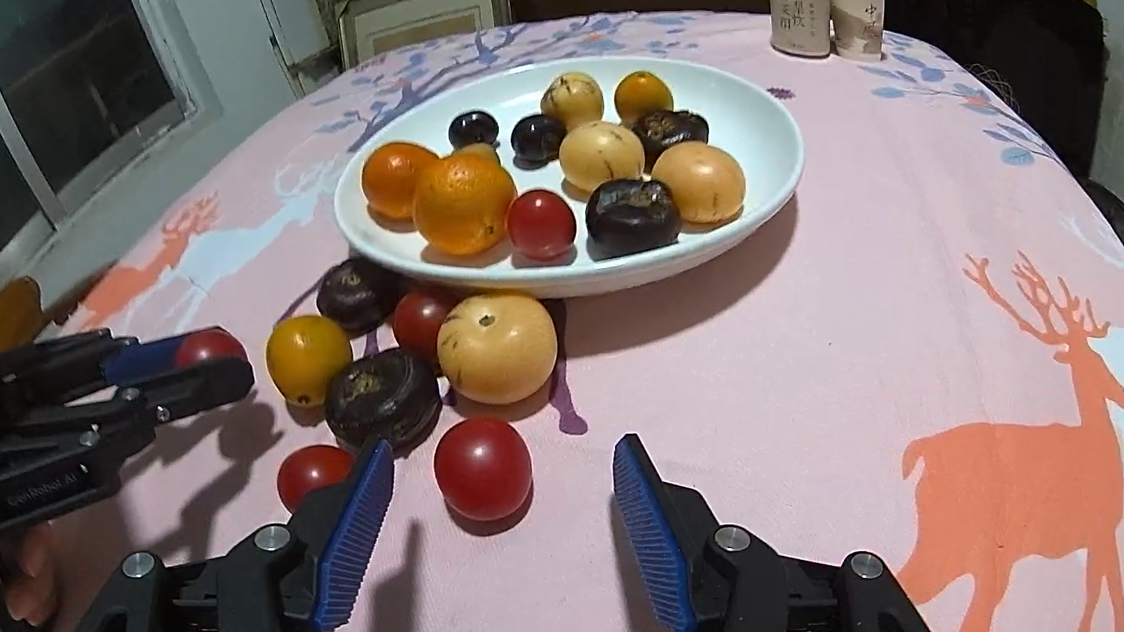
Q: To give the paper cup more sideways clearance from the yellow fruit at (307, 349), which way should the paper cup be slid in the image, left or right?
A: right
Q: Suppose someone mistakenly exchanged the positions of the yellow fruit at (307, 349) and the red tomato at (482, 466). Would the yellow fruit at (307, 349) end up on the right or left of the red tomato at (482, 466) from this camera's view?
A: right
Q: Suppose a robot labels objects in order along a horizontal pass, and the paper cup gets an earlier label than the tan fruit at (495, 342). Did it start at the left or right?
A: right
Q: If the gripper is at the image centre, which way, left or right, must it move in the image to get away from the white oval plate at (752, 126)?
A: left
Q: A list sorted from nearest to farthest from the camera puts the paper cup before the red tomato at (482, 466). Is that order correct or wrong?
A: wrong
